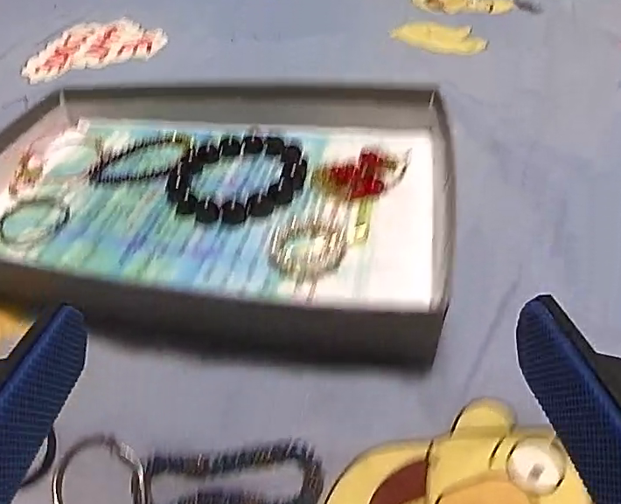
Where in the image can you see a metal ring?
(98, 490)

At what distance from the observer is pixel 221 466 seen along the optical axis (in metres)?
0.195

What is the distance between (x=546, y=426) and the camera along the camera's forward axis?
19.0 cm

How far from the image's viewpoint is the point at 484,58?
1.462 feet

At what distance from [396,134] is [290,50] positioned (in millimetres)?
186

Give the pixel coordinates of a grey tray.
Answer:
[163,285]

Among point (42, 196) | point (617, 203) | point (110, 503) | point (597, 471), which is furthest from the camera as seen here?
point (42, 196)

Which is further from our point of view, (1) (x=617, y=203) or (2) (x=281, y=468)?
(1) (x=617, y=203)

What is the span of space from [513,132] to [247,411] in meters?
0.259

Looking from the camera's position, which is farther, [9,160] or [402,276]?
[9,160]

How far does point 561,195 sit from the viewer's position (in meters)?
0.293

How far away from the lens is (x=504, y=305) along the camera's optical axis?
0.235 metres

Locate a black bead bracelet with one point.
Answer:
(238,176)

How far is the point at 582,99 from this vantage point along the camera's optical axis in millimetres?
383

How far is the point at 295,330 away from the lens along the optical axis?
8.37 inches

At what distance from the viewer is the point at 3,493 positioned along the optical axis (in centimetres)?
6.7

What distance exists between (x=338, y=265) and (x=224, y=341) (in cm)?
6.9

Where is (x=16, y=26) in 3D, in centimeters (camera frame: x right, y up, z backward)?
(-38.6, 28.0, -58.1)

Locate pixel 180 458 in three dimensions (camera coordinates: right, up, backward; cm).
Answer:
(-5.0, -8.3, -19.8)

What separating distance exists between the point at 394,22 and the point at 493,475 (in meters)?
0.475

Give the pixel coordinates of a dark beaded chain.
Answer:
(229, 477)
